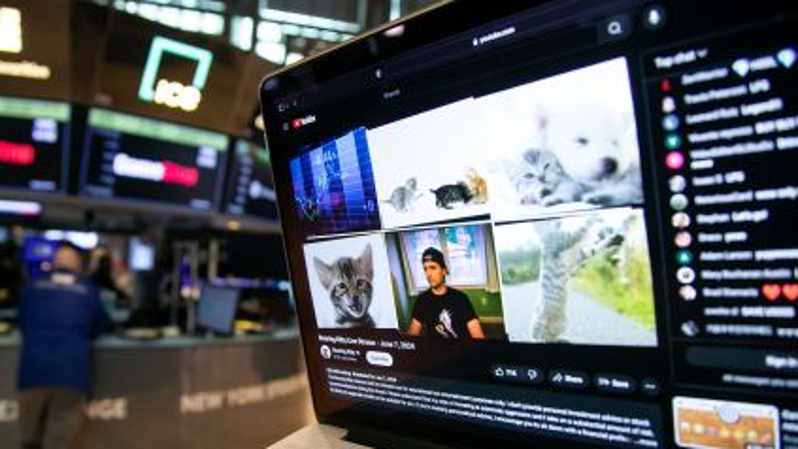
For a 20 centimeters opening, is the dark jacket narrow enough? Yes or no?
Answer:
No.
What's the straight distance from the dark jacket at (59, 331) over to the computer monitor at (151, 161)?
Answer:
Close to 122 centimeters.
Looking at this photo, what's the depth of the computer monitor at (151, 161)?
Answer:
Roughly 423 centimeters.
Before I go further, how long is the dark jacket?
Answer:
I'd say 69 centimeters.
